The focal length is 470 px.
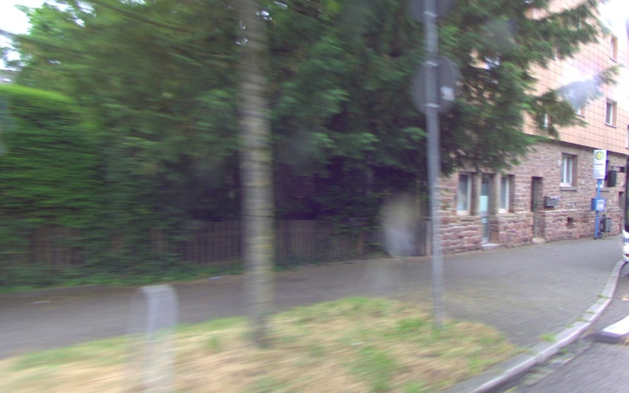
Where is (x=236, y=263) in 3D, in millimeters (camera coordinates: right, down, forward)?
(-1276, 1076, 7797)

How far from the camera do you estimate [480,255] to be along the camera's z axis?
460 inches

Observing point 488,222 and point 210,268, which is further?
point 488,222

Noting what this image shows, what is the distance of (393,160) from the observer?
23.2 feet

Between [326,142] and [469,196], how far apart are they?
7675 mm

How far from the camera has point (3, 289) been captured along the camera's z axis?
566 cm

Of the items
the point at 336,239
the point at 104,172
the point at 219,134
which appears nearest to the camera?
the point at 219,134

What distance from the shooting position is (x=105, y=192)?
21.5 ft

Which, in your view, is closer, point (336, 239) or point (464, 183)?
point (336, 239)

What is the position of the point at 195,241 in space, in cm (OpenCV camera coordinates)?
(-237, 87, 946)

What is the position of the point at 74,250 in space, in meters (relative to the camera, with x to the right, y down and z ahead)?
(-3.08, 0.68, 6.20)

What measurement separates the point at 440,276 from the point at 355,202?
224cm

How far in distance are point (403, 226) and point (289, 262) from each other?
387 centimetres

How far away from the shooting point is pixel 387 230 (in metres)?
10.3

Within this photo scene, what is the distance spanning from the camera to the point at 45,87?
7163mm

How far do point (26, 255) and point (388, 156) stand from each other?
498 centimetres

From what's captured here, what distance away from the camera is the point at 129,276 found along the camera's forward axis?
21.8 ft

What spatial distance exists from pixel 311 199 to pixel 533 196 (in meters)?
11.2

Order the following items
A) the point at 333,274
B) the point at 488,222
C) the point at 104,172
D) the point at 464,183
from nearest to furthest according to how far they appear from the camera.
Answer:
the point at 104,172, the point at 333,274, the point at 464,183, the point at 488,222

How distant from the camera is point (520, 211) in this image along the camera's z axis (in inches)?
566

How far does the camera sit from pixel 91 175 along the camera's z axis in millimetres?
6234

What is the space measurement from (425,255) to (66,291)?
305 inches

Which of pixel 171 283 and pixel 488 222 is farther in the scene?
pixel 488 222
